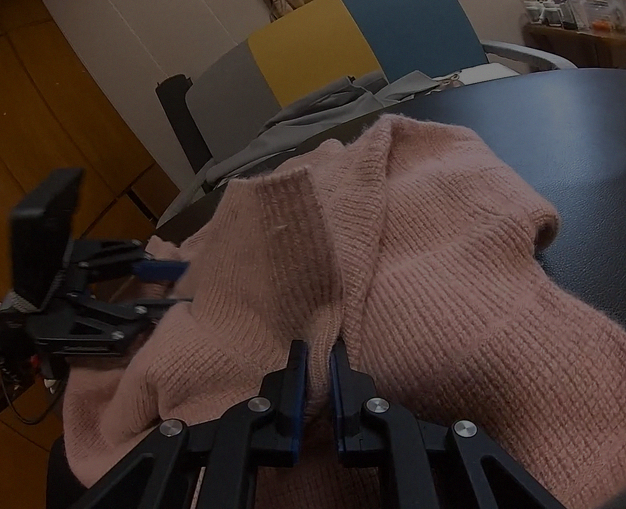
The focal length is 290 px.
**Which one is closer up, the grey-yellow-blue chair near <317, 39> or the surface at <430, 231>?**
the surface at <430, 231>

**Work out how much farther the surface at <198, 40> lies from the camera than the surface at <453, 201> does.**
0.872 m

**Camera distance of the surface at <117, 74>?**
1.093 m

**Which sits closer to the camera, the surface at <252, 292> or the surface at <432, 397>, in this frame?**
the surface at <432, 397>

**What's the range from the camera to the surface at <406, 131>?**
0.183 m

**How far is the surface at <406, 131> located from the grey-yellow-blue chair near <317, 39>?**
0.902 m

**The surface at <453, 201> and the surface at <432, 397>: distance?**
0.100 m

